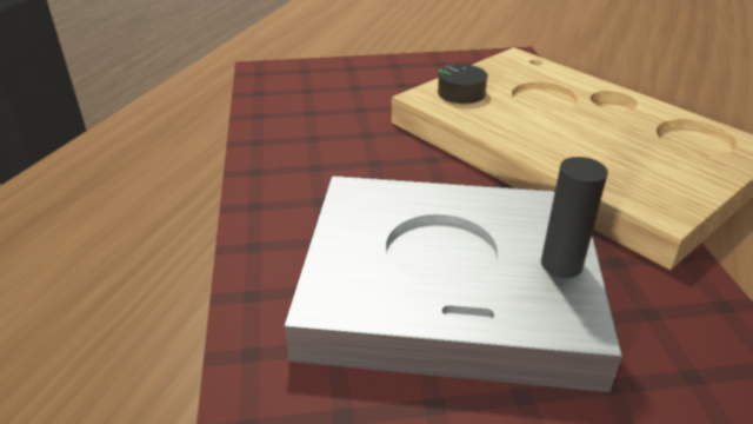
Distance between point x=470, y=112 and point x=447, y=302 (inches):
7.2 in
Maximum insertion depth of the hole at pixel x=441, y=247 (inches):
0.2 in
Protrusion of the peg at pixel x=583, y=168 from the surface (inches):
2.0 in
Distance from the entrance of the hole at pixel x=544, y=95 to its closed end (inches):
0.2 in
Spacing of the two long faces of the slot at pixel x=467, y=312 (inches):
0.3 in
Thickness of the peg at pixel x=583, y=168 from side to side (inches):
0.8 in
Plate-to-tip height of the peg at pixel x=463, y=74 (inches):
0.6 in
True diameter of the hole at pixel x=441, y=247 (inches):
2.1 in
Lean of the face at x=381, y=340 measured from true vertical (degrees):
0 degrees
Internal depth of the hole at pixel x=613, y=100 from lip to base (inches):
0.3 in
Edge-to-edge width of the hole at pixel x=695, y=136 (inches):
1.8 in
